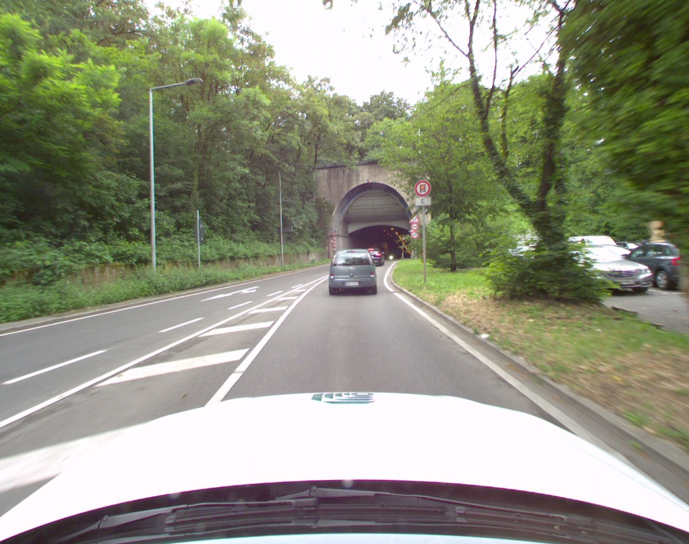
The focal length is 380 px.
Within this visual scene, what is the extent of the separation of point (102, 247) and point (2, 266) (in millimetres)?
3821

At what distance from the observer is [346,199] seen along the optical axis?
52.7 metres

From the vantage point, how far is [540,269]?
836 centimetres

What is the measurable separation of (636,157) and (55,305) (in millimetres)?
12609

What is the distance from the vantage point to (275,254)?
1215 inches

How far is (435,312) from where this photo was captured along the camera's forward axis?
8.96 m

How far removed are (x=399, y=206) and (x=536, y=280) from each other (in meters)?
47.6

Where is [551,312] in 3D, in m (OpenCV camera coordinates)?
(3.90, 0.74, 7.34)

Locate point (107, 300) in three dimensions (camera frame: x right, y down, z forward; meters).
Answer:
(-7.45, 0.87, 11.97)

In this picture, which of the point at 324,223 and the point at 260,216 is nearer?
the point at 260,216

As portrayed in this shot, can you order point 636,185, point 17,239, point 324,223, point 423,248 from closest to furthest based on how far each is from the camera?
1. point 636,185
2. point 17,239
3. point 423,248
4. point 324,223

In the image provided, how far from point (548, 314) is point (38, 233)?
16.1m

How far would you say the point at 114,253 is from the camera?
14372 mm

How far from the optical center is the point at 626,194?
3.53 m

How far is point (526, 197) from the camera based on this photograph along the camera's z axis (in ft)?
26.8

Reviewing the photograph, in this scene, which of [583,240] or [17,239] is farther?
[17,239]

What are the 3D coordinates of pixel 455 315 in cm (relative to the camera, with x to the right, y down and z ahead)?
(229, 88, 800)

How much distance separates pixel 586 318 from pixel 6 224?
58.4ft

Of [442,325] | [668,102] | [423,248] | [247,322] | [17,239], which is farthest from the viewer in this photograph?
[423,248]

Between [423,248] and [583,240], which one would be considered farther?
[423,248]

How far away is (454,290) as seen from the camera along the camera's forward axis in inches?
448

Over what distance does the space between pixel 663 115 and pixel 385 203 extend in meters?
52.0

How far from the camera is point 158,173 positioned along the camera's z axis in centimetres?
1852
